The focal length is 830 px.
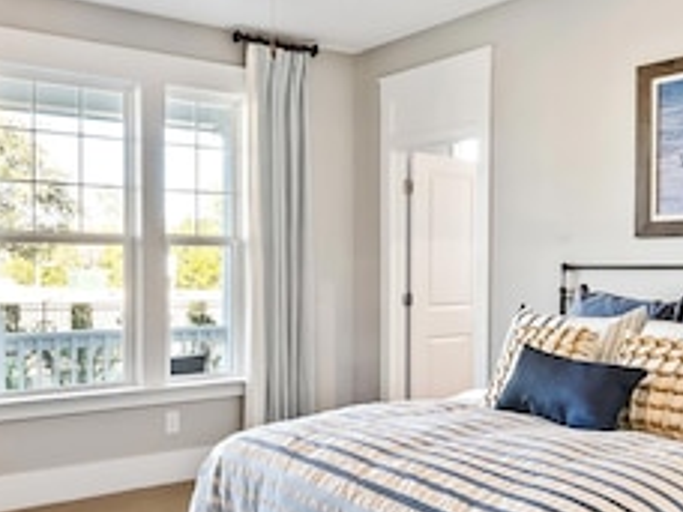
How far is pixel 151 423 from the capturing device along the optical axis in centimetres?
464

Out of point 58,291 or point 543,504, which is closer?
point 543,504

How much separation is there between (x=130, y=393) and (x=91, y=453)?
38 cm

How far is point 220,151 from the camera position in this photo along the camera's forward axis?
5.01 m

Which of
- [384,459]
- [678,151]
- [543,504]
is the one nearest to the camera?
[543,504]

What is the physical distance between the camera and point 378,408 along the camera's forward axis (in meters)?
3.07

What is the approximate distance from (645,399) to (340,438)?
1.08 m

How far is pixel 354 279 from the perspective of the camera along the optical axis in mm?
5533

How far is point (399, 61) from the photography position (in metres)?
5.23

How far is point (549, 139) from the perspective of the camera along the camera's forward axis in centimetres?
432

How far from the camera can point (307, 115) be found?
5.22m

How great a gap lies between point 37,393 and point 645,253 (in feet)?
10.1

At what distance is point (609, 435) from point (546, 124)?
212 cm

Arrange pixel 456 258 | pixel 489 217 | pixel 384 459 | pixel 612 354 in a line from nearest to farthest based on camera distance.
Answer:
pixel 384 459
pixel 612 354
pixel 489 217
pixel 456 258

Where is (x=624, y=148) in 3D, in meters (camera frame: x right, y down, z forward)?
(1.30, -0.50, 4.01)

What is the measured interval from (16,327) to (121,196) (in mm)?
922

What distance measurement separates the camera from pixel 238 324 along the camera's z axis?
5035mm

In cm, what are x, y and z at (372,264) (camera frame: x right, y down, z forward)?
(18, 6, 541)

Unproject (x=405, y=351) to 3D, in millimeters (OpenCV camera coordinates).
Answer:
(384, 610, 5271)

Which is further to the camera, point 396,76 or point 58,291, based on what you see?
point 396,76

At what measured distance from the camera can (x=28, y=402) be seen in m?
4.16

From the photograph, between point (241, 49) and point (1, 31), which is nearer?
point (1, 31)

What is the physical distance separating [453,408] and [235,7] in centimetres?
259
